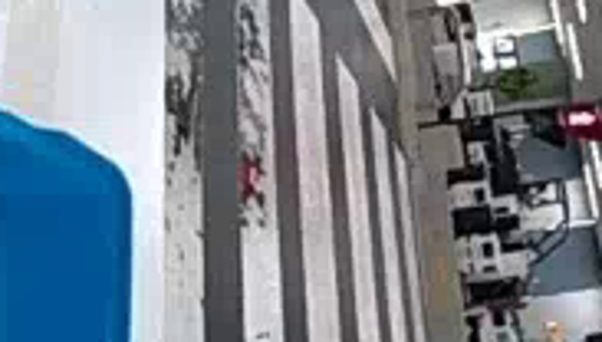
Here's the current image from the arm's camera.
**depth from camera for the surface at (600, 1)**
7.35 m

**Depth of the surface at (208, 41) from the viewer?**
2.79 m

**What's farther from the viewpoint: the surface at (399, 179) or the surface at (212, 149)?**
the surface at (399, 179)

